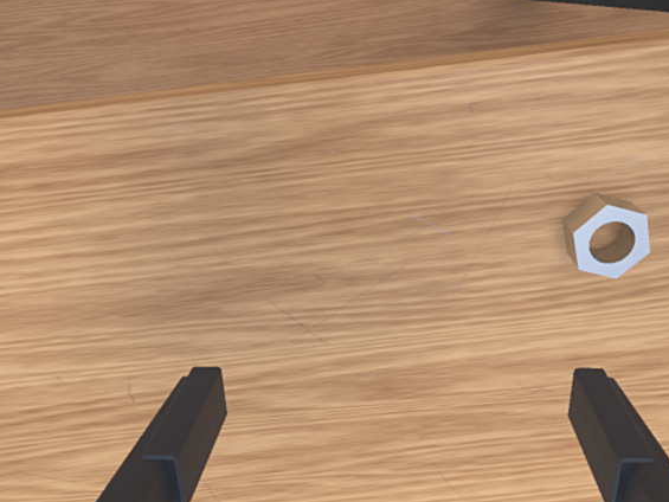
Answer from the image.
How much extra distance from the camera does the point at (505, 399) have compared with the nut at (617, 250)? Give it in inches. Answer in JSON. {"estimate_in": 1.5}
Estimate how far from the lens the point at (349, 69) is. Give it in inches. Answer in JSON. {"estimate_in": 8.4}
depth of the point at (473, 201)
Give it in inches. Answer in JSON. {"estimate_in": 8.2}
What's nearer the camera in this picture, the point at (171, 341) or the point at (460, 71)? Answer in JSON. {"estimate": "point at (460, 71)"}
Tell me how far into the scene the point at (33, 82) sits, measured from the camera. Give it in inches. Answer in JSON. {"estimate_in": 41.8}
the depth at the point at (545, 431)? Give it in inches. Answer in JSON. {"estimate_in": 9.9}
How far is the point at (171, 341) away from the nut at (617, 250)? Give it in inches. Answer in JSON. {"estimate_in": 7.0}
